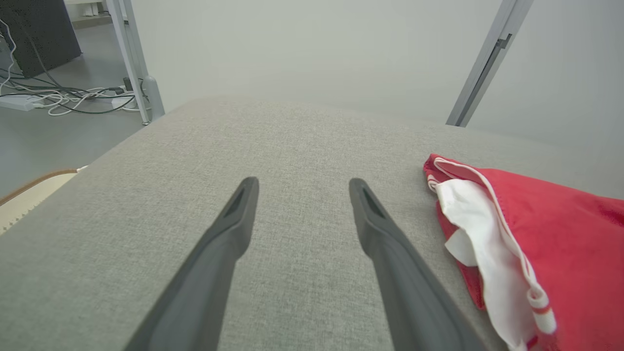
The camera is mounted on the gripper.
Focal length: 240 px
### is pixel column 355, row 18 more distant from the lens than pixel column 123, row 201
Yes.

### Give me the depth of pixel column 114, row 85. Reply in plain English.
134.2 cm.

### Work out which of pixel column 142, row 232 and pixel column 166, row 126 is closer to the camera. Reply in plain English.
That would be pixel column 142, row 232.

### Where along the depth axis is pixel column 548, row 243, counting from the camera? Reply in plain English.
17.8 cm.

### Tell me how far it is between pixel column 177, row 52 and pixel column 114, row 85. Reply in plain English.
About 93.9 cm apart.

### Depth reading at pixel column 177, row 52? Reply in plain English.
That's 73.8 cm.

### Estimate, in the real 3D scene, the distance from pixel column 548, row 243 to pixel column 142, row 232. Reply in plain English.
Roughly 31.8 cm.

